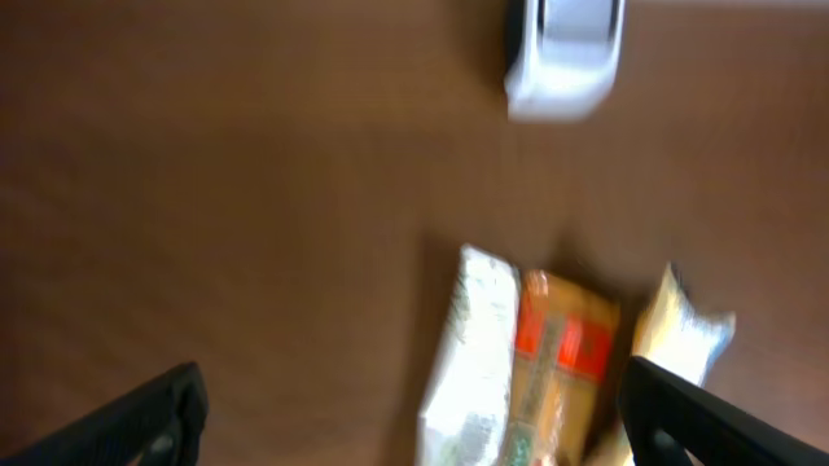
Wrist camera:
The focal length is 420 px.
### Side of the packet at pixel <464, 408> with respect to the end effector: left or right?
right

### vertical distance from gripper axis to the packet at pixel <464, 408> (tool frame)? Answer in cm.
down: 17.9 centimetres

### The packet at pixel <464, 408>: how far in front of the fingers, along the direction the hand points? Answer in cm.
~15.1 centimetres

